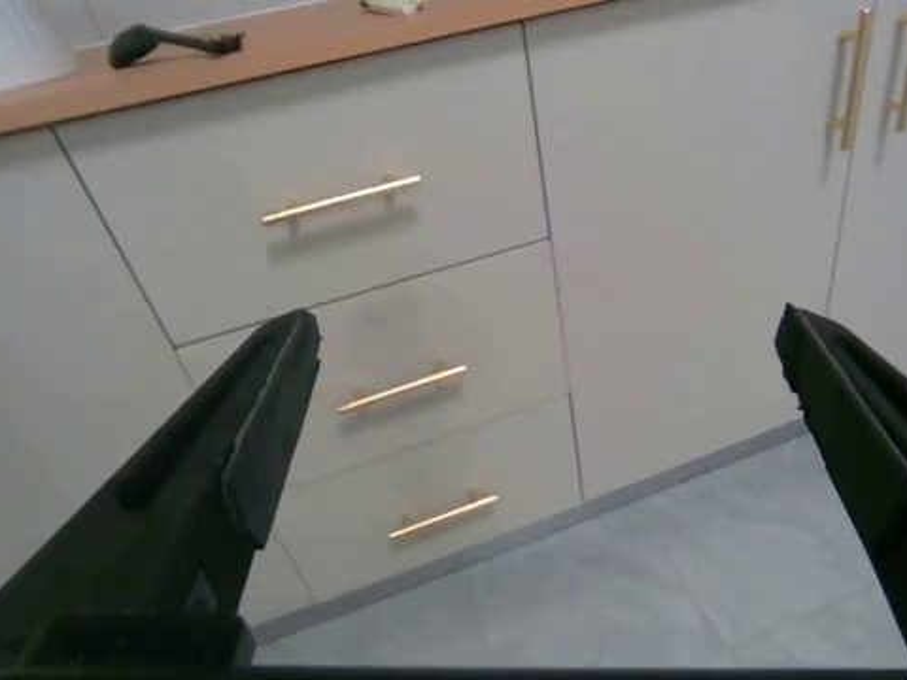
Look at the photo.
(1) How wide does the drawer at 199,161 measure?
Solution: 0.23 metres
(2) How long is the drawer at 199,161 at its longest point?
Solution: 0.41 metres
